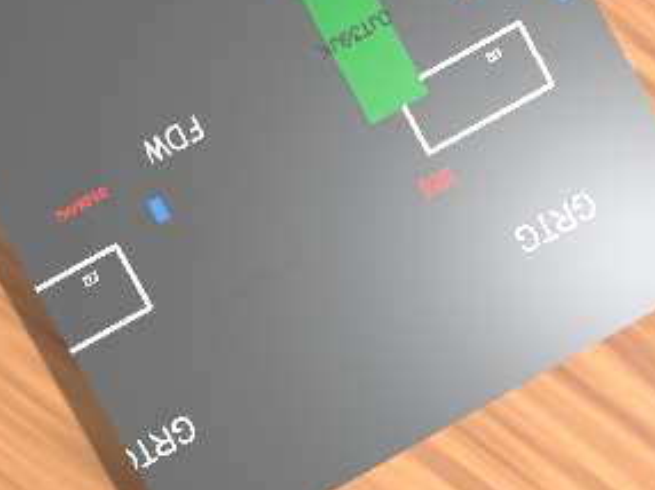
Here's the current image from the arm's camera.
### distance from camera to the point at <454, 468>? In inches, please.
7.3

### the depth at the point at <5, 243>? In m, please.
0.170

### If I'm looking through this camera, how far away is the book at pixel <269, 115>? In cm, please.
16.5

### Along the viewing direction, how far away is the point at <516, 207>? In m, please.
0.173

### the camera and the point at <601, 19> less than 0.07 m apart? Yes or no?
no

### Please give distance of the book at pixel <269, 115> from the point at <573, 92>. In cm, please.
6.5

